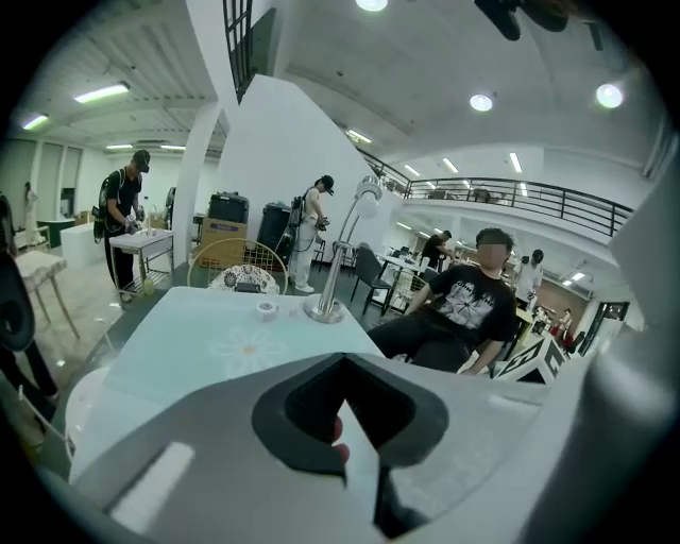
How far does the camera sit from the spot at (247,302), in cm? Roughly 46.1 cm from the viewpoint.
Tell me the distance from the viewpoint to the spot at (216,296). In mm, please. Close to 428 mm.
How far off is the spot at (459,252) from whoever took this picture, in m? The camera is 4.199 m from the spot at (459,252).
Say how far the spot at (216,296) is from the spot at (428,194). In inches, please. Roughly 237.4 in.
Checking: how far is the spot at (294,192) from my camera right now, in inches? Roughly 106.6 in.
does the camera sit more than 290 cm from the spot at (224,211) Nope.
